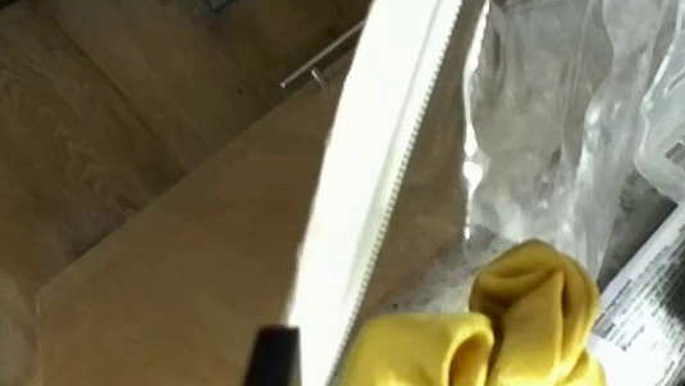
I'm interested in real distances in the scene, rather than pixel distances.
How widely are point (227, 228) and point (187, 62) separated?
468mm

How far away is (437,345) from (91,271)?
733 millimetres

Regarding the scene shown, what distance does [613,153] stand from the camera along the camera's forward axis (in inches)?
10.27

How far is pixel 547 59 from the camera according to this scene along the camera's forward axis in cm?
23.6

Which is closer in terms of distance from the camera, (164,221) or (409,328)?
(409,328)

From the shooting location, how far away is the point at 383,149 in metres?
0.21

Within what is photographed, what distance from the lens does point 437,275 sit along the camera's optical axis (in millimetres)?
231

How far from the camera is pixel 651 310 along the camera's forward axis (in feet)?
0.95

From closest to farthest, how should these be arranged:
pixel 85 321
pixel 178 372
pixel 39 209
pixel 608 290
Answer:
1. pixel 608 290
2. pixel 178 372
3. pixel 85 321
4. pixel 39 209

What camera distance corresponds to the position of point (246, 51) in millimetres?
1120

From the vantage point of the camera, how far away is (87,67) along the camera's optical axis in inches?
42.20

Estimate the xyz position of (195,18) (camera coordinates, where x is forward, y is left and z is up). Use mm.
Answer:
(1102, 168, 199)

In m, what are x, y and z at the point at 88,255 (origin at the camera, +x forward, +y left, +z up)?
(0.980, 0.261, -0.066)

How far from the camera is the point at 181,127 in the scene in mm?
1106

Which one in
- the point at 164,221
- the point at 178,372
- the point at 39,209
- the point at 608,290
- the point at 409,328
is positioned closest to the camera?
the point at 409,328

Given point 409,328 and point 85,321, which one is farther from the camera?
point 85,321

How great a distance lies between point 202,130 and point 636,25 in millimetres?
887

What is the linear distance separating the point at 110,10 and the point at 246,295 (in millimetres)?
653

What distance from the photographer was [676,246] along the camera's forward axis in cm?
29.7

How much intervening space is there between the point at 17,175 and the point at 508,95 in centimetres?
91.4

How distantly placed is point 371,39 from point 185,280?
44.3cm

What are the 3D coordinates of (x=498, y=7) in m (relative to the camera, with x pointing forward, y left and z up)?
(0.222, -0.037, 0.043)
